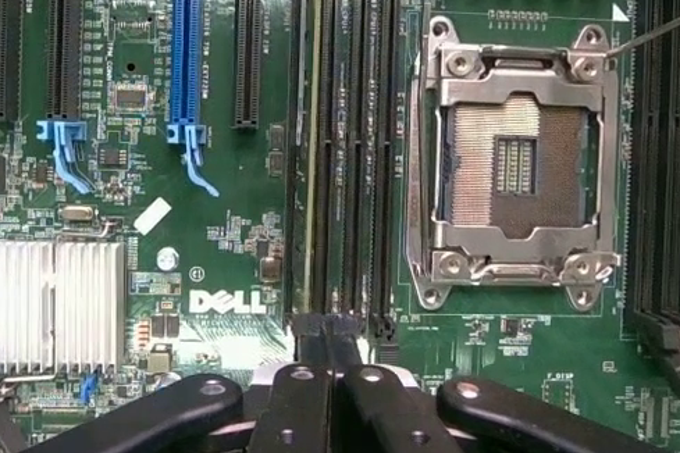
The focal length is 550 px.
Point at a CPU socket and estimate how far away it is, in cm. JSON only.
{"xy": [513, 124], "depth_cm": 19.2}
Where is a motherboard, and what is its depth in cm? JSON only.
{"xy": [298, 61], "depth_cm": 18.9}
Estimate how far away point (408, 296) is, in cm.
19.3
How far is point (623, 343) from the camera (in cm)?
19.9
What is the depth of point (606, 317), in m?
0.20
